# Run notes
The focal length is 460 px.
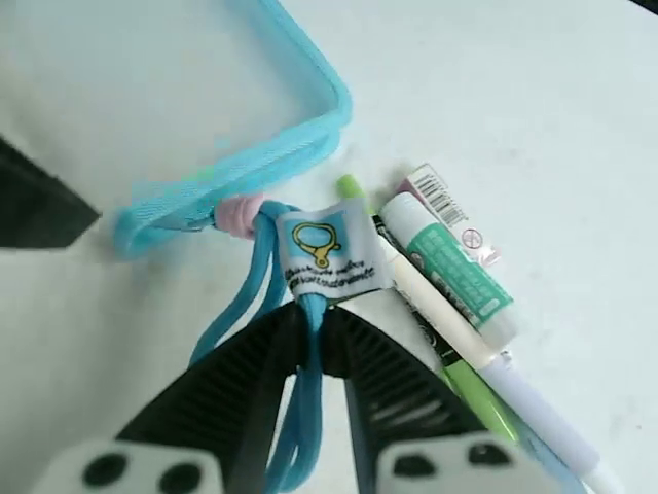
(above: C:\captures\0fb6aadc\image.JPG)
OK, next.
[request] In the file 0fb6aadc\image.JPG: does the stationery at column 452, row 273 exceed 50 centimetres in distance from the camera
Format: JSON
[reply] {"answer": false}
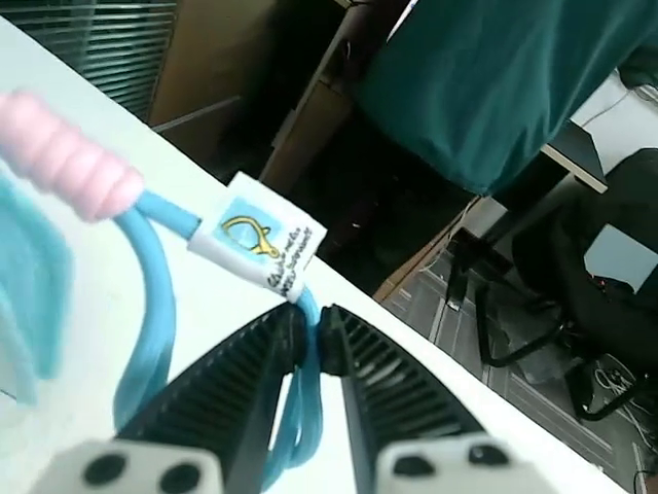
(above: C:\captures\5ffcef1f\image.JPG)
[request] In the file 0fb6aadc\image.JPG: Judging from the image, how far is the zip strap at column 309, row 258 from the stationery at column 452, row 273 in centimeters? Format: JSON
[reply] {"answer_cm": 8.4}
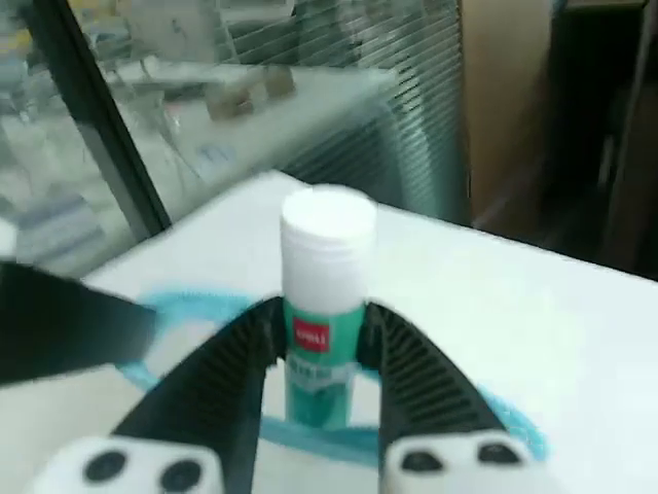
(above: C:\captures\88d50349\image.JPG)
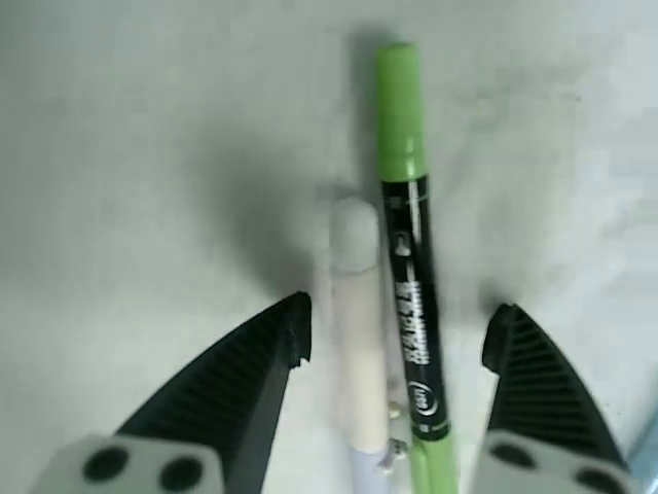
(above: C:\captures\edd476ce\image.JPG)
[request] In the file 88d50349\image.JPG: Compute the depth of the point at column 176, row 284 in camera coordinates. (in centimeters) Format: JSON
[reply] {"answer_cm": 54.2}
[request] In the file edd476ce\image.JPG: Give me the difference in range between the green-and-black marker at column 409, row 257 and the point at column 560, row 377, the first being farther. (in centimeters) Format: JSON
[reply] {"answer_cm": 2.8}
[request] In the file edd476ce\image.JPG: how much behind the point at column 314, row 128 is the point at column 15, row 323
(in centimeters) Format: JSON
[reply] {"answer_cm": 3.3}
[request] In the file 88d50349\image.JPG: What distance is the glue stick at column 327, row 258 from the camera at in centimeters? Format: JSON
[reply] {"answer_cm": 11.7}
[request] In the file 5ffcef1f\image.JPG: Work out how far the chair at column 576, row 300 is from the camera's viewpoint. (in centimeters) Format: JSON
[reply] {"answer_cm": 163.4}
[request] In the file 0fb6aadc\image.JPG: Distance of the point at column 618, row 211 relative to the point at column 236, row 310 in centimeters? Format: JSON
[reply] {"answer_cm": 22.0}
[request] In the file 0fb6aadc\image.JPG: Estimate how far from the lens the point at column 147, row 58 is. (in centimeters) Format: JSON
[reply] {"answer_cm": 23.2}
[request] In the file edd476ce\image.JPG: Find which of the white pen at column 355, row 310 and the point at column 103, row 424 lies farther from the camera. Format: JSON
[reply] {"answer": "point at column 103, row 424"}
